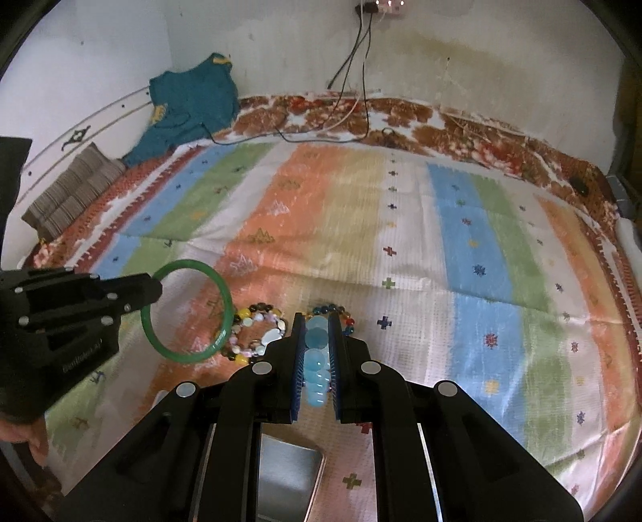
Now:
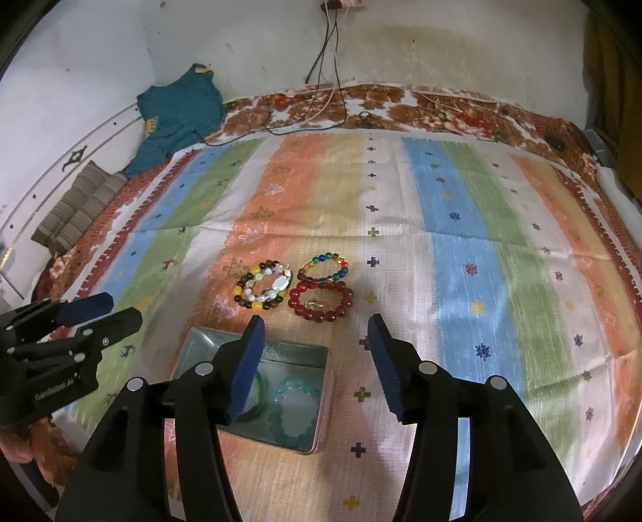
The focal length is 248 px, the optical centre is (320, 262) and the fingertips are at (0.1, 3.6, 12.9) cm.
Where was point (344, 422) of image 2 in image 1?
[326, 505]
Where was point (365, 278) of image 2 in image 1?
[372, 343]
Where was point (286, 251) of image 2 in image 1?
[283, 294]
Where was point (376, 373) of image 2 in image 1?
[371, 460]
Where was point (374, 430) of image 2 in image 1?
[359, 518]
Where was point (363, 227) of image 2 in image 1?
[377, 275]
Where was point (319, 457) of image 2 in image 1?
out of view
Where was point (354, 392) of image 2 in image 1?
[344, 477]
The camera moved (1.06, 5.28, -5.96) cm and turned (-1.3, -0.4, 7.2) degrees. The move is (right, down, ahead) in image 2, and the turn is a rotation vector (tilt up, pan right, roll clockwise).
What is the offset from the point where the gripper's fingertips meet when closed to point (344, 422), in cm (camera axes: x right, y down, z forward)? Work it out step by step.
In image 1: (326, 505)
Lens distortion: too large to triangulate
Estimated depth: about 19.6 cm
Right of the camera: about 2.2 cm
Down from the camera: about 15.0 cm
From the fingertips = (right, down, depth) - fingertips = (2.2, 15.0, 19.6) - (0.1, 3.6, 12.9) = (2.1, 11.4, 6.7) cm
Between the fingers? no
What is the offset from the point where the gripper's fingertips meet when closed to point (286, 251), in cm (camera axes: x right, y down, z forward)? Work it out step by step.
In image 1: (283, 294)
Lens distortion: small
Corrected for the turn = (283, 294) rotated by (1.3, 0.4, -7.2) degrees = (289, 293)
Shift in y = 293 - 251 = 42 px
Pixels from centre = 293 - 262 = 31 px
Depth = (focal length * move down - pixels from centre * move ahead) / shift = (248 * 5.28 - 31 * (-5.96)) / 42 = (1309.44 - (-184.76)) / 42 = 1494.2 / 42 = 35.6 cm
Right of the camera = (x - centre x) * depth / focal length = (286 - 320) * 35.6 / 248 = -4.9 cm
Down from the camera = (y - centre y) * depth / focal length = (251 - 262) * 35.6 / 248 = -1.6 cm
From the fingertips = (right, down, depth) - fingertips = (-4.9, -1.6, 35.6) - (0.1, 3.6, 12.9) = (-5.0, -5.2, 22.7) cm
Between the fingers? no
